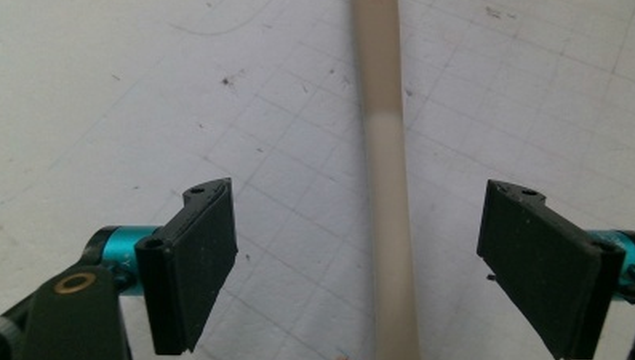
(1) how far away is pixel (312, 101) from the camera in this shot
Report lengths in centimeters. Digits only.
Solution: 16.5
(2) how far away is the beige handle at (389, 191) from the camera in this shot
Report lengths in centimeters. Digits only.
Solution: 14.4
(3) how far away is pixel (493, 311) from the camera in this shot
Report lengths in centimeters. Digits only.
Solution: 12.3
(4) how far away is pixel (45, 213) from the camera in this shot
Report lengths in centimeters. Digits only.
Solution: 14.6
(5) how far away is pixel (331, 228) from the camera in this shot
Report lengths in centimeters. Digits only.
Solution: 13.8
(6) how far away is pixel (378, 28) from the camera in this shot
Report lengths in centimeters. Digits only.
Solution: 18.0
